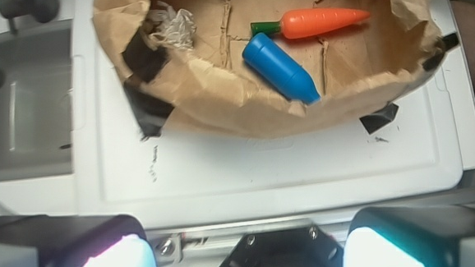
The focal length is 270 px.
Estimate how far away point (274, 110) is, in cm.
15.7
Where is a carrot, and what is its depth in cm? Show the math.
Position in the image: (324, 20)
Edges: (251, 28), (367, 18)
Size in the image = √((367 - 251)² + (28 - 18)²) = 116 px
Real size ≈ 12.3 cm
Distance from the camera = focal length · real size / size in the image = 270 · 12.3 / 116 = 28.6 cm
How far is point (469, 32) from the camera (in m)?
0.37
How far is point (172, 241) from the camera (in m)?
0.27
